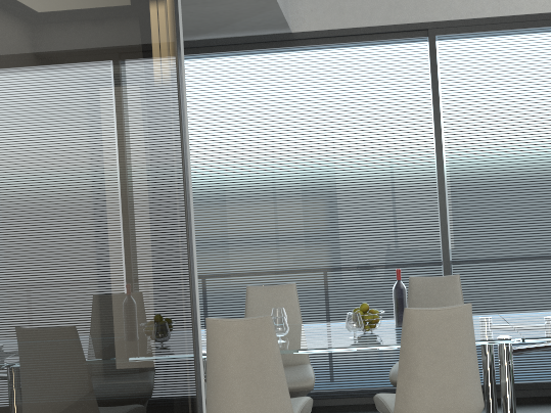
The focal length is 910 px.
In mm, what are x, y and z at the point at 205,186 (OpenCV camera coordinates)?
(-505, -146, 6612)

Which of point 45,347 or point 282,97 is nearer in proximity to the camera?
point 45,347

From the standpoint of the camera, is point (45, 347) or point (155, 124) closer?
point (45, 347)

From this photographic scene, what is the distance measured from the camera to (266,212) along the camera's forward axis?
659cm

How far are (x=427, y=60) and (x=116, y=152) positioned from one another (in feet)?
14.6

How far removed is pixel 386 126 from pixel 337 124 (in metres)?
0.35

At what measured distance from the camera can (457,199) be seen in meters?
6.42

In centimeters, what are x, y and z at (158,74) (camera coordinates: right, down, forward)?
(-37, -42, 289)

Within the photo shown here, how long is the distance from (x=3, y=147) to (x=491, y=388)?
13.7ft

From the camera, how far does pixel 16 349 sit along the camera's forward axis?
64.5 inches

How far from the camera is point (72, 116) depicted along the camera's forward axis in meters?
2.02

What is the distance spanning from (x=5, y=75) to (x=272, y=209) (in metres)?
4.96

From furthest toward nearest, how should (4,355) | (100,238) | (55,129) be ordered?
(100,238) > (55,129) > (4,355)

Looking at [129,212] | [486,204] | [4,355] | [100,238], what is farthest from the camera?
[486,204]

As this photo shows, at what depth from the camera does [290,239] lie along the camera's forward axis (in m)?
6.55

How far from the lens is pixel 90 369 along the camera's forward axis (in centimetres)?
204

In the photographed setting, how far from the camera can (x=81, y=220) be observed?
6.69ft

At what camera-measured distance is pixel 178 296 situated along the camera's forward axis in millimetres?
2979

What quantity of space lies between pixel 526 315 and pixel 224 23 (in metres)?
2.72

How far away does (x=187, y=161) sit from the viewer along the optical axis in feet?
10.6

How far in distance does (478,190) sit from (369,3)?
5.09 feet

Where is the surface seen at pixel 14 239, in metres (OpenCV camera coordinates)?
(-0.47, 0.06, 1.66)
